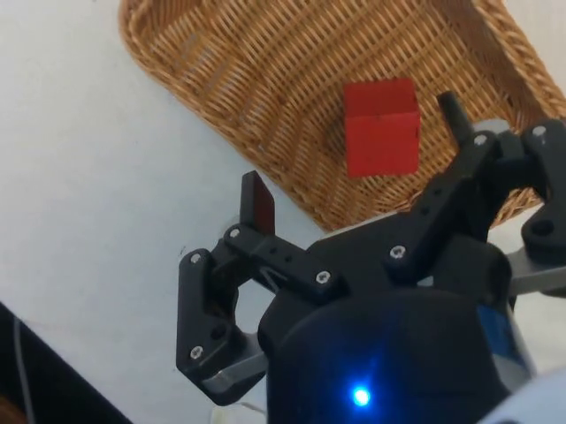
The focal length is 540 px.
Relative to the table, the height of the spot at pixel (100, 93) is 0 millimeters.
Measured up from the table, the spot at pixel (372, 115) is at 61 millimeters.
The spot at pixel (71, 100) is 0 millimeters above the table.
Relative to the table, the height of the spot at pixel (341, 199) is 33 millimeters.
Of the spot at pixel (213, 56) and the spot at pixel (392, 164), the spot at pixel (392, 164) is higher.
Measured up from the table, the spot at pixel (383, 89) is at 26 millimeters.
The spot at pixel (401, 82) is 20 millimeters above the table.
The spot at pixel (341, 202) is 35 millimeters above the table.
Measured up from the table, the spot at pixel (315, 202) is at 53 millimeters.
